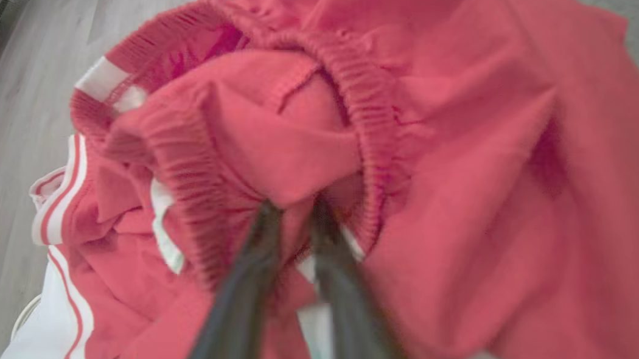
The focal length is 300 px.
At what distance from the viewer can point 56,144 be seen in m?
0.953

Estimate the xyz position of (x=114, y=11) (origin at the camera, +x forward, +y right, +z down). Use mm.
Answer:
(1246, -919, -759)

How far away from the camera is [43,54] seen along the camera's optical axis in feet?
4.291

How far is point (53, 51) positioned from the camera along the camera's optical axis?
128.1 centimetres

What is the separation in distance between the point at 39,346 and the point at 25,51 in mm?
2018

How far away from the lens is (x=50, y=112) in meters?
1.053

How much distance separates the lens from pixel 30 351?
0.547ft

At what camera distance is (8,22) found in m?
1.744

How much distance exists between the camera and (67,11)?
1.446 meters

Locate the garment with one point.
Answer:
(451, 134)

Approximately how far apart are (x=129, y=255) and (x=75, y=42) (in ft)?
5.301

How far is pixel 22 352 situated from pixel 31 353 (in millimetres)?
17

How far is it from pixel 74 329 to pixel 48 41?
1889 mm

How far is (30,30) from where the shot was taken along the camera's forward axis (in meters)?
1.523

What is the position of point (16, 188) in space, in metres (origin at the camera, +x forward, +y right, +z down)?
(0.917, -1.050, 0.032)
